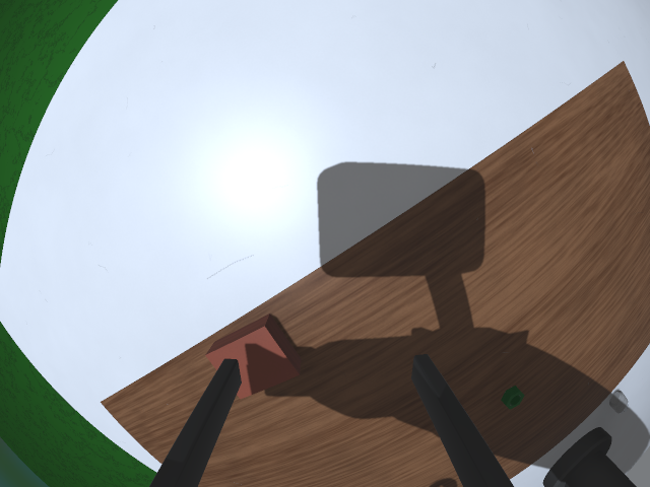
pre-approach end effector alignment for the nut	right by 112 millimeters, then down by 49 millimeters
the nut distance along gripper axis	28 millimeters
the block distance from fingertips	33 millimeters
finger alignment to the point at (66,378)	left by 188 millimeters, then down by 56 millimeters
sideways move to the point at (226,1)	left by 49 millimeters
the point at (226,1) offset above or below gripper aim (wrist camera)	up by 164 millimeters
